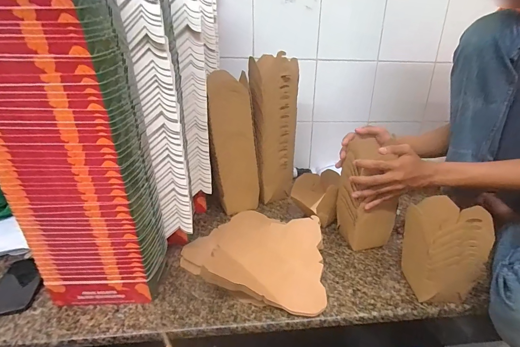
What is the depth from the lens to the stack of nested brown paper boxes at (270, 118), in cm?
83.0
